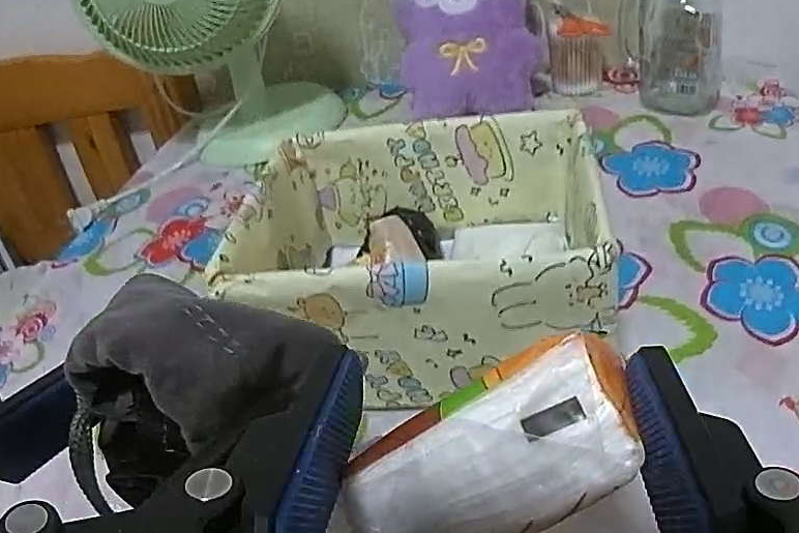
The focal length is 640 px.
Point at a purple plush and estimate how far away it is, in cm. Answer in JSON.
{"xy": [472, 53], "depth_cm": 58.9}
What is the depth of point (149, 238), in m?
0.509
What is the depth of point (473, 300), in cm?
27.9
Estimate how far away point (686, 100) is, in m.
0.584
